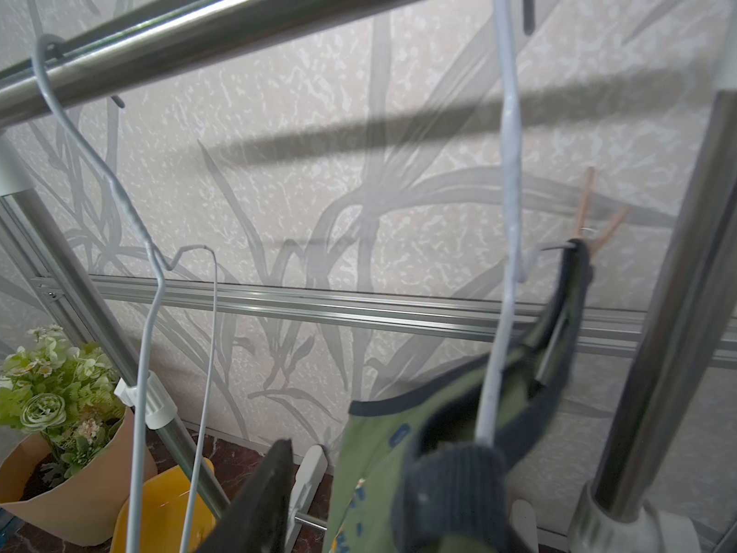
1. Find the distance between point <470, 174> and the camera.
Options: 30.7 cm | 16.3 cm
30.7 cm
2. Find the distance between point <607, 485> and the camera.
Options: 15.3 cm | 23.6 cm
15.3 cm
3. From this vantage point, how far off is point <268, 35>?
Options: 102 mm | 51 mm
102 mm
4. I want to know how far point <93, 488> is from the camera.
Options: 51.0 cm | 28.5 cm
51.0 cm
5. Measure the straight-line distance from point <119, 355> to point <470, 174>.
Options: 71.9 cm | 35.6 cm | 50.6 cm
35.6 cm
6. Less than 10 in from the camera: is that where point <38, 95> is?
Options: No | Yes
Yes
